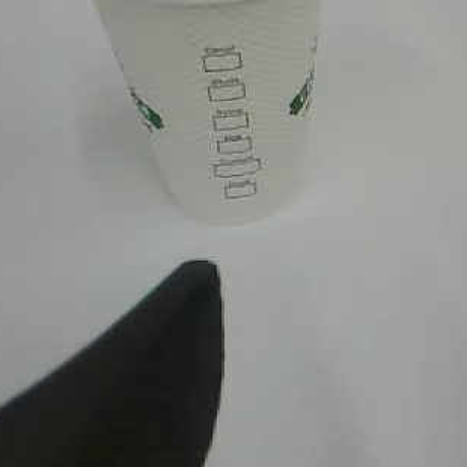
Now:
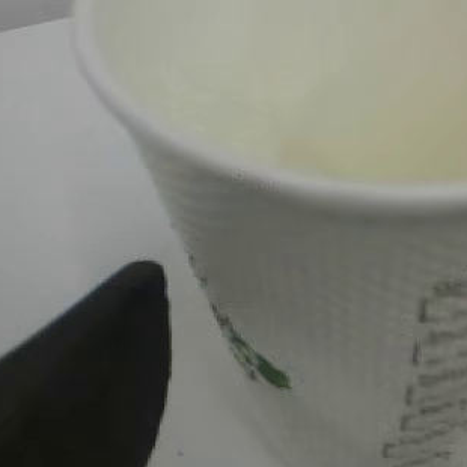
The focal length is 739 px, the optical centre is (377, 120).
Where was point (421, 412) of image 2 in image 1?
[225, 139]
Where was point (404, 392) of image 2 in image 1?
[212, 122]
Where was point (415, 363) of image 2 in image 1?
[211, 100]
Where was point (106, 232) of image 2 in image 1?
[91, 98]
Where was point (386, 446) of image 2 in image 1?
[214, 166]
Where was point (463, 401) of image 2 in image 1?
[248, 137]
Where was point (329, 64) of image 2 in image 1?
out of view
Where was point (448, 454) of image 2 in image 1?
[254, 181]
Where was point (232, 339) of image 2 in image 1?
[138, 103]
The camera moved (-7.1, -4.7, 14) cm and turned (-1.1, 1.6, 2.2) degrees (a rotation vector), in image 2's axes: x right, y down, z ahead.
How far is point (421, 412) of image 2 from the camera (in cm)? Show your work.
Same point in image 1: (225, 139)
Lens distortion: small
With the camera's turn undone = (225, 139) rotated by (1.1, -1.6, -2.2) degrees = (204, 131)
Shift in y = 131 - 412 = -281 px
Pixels from centre = 131 - 120 = 11 px
Depth = (focal length * move down - pixels from centre * move ahead) / shift = (739 * (-4.7) - 11 * 14) / (-281) = (-3473.3 - 154) / (-281) = -3627.3 / (-281) = 12.9 cm
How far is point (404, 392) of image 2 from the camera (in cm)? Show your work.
Same point in image 1: (212, 122)
Lens distortion: small
With the camera's turn undone = (212, 122) rotated by (1.1, -1.6, -2.2) degrees = (190, 115)
Shift in y = 115 - 392 = -277 px
Pixels from centre = 115 - 120 = -5 px
Depth = (focal length * move down - pixels from centre * move ahead) / shift = (739 * (-4.7) - (-5) * 14) / (-277) = (-3473.3 - (-70)) / (-277) = -3403.3 / (-277) = 12.3 cm
